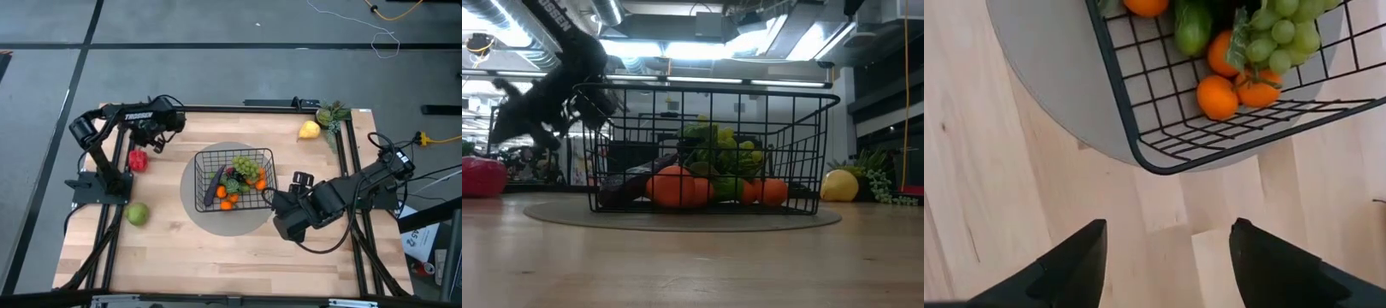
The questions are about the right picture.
**Question:** From the camera's perspective on the wrist, up or down to point at the cucumber at [1191, 23]?
**Answer:** Up

**Question:** what sideways move puts the gripper in line with the cucumber at [1191, 23]? Spell it out.
**Answer:** Right: three centimetres

**Question:** find the forward offset of the cucumber at [1191, 23] from the fingertips along the gripper's pointing direction
Spell it out.
**Answer:** Twenty-two centimetres

